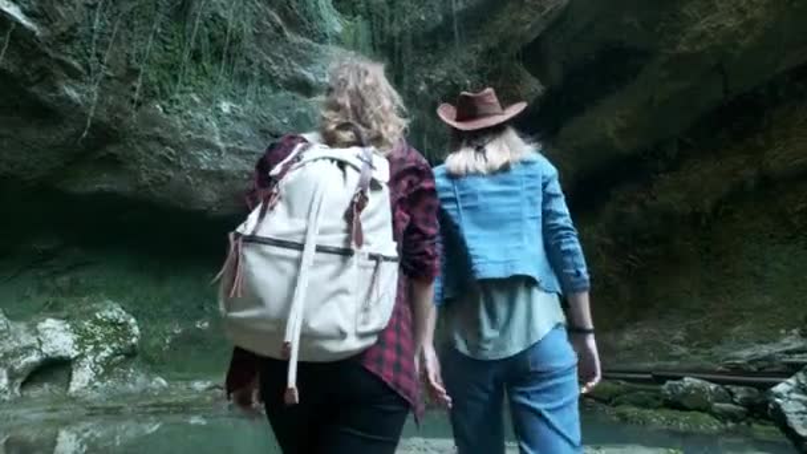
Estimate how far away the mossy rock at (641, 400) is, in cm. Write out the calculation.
Edge pixels: (612, 400), (664, 403)
Real size ≈ 36.0 cm
Size in the image = sqrt((664 - 612)^2 + (403 - 400)^2) = 52 px
Focal length ≈ 840 px
Depth = focal length * real size / size in the image = 840 * 36.0 / 52 = 581.5 cm
